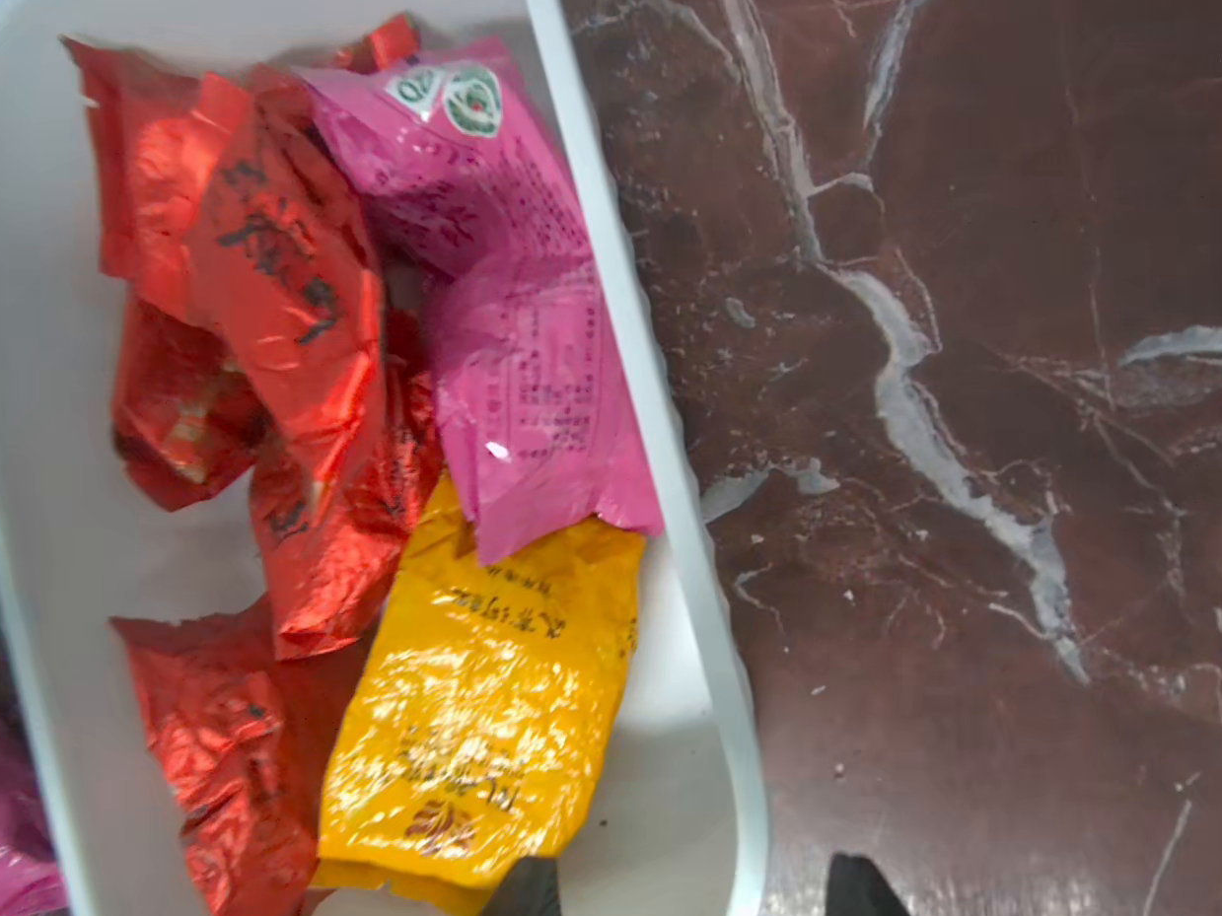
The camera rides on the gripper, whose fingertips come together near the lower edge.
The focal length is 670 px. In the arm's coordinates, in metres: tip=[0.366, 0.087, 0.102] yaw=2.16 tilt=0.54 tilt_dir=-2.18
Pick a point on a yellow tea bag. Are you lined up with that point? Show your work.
Yellow tea bag: at (473, 717)
Where the gripper would land: (719, 821)
Gap right in the picture ≈ -0.064 m
Gap up in the picture ≈ 0.007 m
Picture right, in the arm's axes = (cos(yaw), sin(yaw)) = (cos(2.16), sin(2.16)) = (-0.556, 0.831)
Picture up, in the arm's axes = (-sin(yaw), cos(yaw)) = (-0.831, -0.556)
Move = gap right · picture right + gap up · picture up = -0.064 · (-0.556, 0.831) + 0.007 · (-0.831, -0.556) = (0.030, -0.057) m
New position = tip + move = (0.366, 0.087) + (0.030, -0.057) = (0.396, 0.030) m
Distance to move = √(0.030² + (-0.057)²) = 0.064 m
Lined up (within 0.02 m)? 0.064 ≥ 0.02, so no
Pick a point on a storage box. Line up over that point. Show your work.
Storage box: at (34, 359)
Where the gripper would land: (719, 821)
Gap right in the picture ≈ -0.177 m
Gap up in the picture ≈ 0.087 m
Picture right, in the arm's axes = (cos(yaw), sin(yaw)) = (cos(2.16), sin(2.16)) = (-0.556, 0.831)
Picture up, in the arm's axes = (-sin(yaw), cos(yaw)) = (-0.831, -0.556)
Move = gap right · picture right + gap up · picture up = -0.177 · (-0.556, 0.831) + 0.087 · (-0.831, -0.556) = (0.026, -0.195) m
New position = tip + move = (0.366, 0.087) + (0.026, -0.195) = (0.392, -0.108) m
Distance to move = √(0.026² + (-0.195)²) = 0.197 m
Lined up to begin with (within 0.02 m)? 0.197 ≥ 0.02, so no
